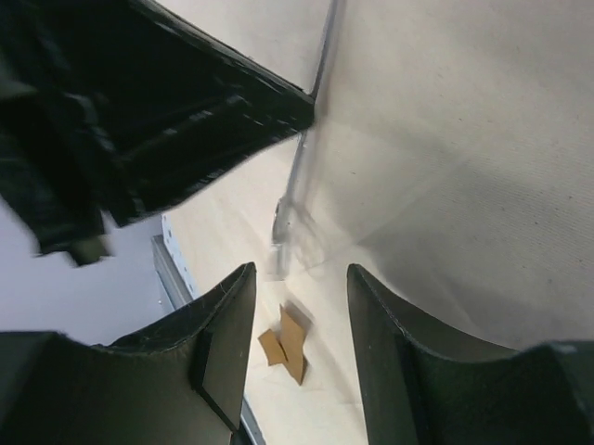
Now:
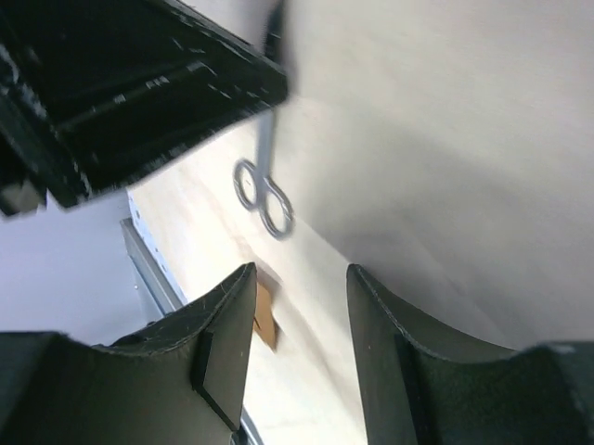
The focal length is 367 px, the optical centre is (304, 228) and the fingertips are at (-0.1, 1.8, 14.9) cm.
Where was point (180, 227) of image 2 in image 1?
[212, 251]
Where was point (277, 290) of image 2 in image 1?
[310, 328]
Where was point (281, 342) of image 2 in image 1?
[309, 378]
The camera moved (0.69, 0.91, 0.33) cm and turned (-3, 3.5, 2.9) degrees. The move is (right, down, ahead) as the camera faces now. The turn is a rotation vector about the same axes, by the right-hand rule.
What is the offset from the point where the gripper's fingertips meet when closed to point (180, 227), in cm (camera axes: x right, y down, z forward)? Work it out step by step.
Match in image 1: (212, 251)
Lens distortion: small
Corrected for the turn = (212, 251) rotated by (3, -3.5, -2.9) degrees = (189, 237)
Parallax in y = 237 − 227 = 10 px
Pixels from centre = 237 − 228 = 9 px
Depth = (focal length × move down − pixels from centre × move ahead) ÷ parallax = (367 × 0.91 − 9 × 0.33) ÷ 10 = (333.97 − 2.97) ÷ 10 = 331 ÷ 10 = 33.1 cm
Right of the camera = (x − centre x) × depth ÷ focal length = (180 − 304) × 33.1 ÷ 367 = -11.2 cm
Down from the camera = (y − centre y) × depth ÷ focal length = (227 − 228) × 33.1 ÷ 367 = -0.1 cm
From the fingertips = (right, down, depth) − fingertips = (-11.2, -0.1, 33.1) − (-0.1, 1.8, 14.9) = (-11.1, -1.9, 18.2) cm
Between the fingers? no
